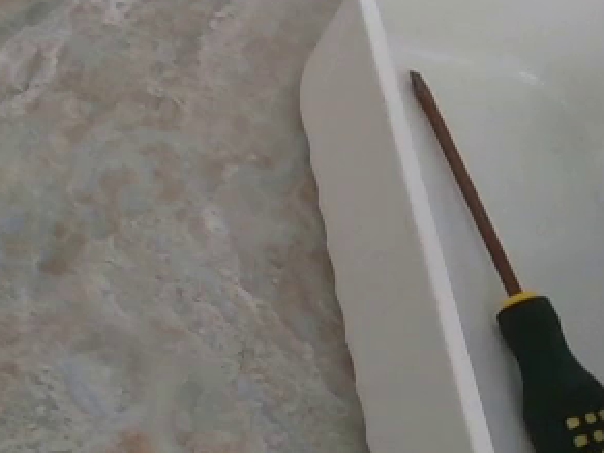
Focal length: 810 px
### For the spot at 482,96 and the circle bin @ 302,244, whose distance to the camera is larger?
not in this picture

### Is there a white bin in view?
yep

